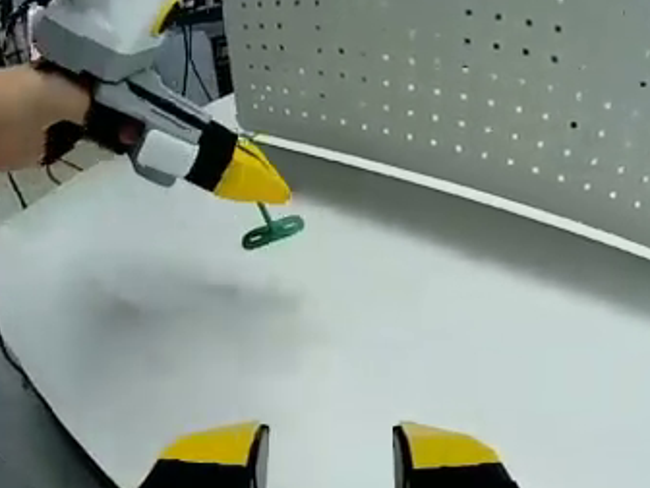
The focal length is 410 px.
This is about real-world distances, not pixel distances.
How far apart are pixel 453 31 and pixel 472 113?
0.076 metres

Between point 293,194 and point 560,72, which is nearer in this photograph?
point 560,72

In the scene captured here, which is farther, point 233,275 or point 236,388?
point 233,275

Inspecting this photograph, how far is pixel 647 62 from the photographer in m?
0.218

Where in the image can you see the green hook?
(273, 229)

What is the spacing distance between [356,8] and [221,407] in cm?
35.1

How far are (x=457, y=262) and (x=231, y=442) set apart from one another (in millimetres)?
263

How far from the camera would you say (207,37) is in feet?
6.628

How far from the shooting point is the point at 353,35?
1.178 ft

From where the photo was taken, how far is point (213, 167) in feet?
0.716

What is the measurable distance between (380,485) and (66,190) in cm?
50.3

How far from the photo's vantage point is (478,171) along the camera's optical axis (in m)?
0.366

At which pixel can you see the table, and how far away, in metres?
(532, 339), 0.249 metres

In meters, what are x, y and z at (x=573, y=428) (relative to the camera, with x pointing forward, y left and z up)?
(0.193, -0.147, -0.111)

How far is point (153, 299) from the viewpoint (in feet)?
0.994

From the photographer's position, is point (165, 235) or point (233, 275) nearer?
point (233, 275)

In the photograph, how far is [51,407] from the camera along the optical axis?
0.724 feet

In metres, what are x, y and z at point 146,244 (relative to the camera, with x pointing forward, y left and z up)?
(0.359, 0.168, -0.002)

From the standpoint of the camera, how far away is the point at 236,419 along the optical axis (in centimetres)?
22.1

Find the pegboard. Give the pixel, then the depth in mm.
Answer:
(590, 30), 234 mm
